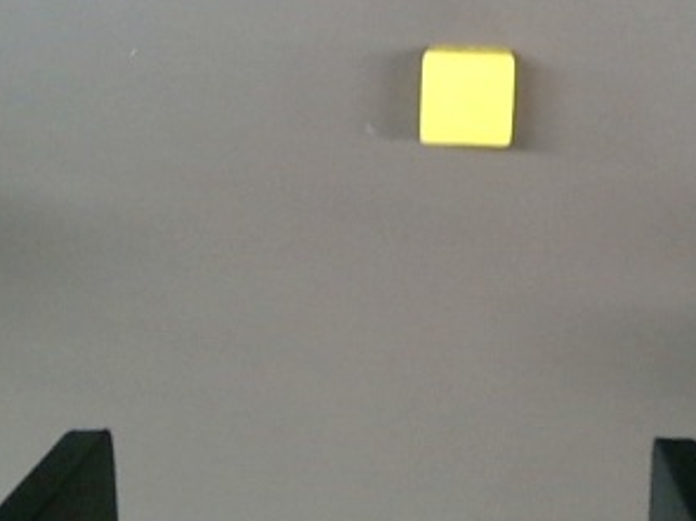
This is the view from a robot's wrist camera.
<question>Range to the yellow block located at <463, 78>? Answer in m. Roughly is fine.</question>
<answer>0.50 m or so.</answer>
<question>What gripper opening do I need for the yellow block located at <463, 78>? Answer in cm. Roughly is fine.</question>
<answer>About 5 cm, judging by the image.</answer>
